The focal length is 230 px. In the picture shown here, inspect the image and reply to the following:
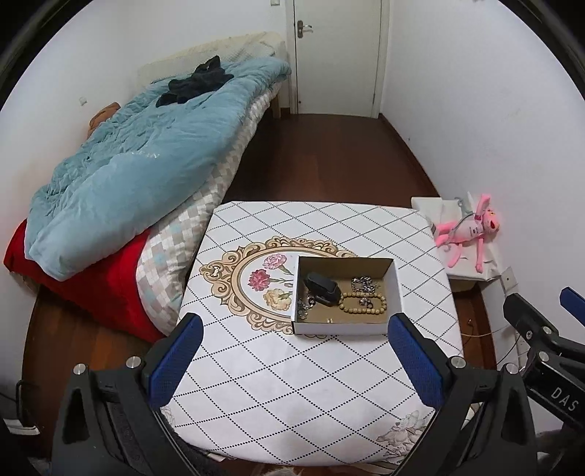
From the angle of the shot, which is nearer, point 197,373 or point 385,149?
point 197,373

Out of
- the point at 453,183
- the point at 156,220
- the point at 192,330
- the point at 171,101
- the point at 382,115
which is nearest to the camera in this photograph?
the point at 192,330

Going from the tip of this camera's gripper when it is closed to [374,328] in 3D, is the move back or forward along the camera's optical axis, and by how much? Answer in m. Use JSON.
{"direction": "forward", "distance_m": 0.195}

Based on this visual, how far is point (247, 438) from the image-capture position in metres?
0.258

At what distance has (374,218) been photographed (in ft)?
1.716

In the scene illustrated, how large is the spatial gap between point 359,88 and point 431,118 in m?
1.049

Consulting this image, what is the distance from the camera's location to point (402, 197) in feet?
4.077

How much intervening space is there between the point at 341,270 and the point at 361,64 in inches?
84.61

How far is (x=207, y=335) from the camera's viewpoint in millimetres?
366

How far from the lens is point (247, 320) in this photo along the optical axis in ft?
1.265

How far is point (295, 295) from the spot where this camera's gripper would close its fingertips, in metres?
0.211

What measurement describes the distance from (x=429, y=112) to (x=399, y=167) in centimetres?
48.5

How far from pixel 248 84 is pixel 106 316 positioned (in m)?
1.275

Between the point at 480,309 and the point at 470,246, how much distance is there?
0.961 ft

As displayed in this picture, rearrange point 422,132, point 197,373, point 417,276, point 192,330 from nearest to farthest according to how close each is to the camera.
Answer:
point 192,330 < point 197,373 < point 417,276 < point 422,132

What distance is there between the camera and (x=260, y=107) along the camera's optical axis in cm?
108.8

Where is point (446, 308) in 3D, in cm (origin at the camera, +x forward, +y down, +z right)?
(37.4, 12.3, 31.4)

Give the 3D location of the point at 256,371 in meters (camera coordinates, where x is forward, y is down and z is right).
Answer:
(0.330, 0.204, -0.062)

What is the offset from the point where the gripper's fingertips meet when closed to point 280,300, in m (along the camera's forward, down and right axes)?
(0.278, 0.061, -0.024)

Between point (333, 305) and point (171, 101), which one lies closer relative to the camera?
point (333, 305)

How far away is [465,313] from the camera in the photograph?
76.6 cm

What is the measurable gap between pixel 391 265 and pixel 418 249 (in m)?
0.146

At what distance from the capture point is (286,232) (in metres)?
0.504

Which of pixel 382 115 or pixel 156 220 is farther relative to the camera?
pixel 382 115

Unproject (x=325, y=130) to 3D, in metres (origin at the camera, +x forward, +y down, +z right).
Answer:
(1.767, -1.032, 0.275)

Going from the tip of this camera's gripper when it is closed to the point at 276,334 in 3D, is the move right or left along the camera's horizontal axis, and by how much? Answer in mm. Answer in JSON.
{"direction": "left", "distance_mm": 30}

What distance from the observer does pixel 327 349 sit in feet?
1.151
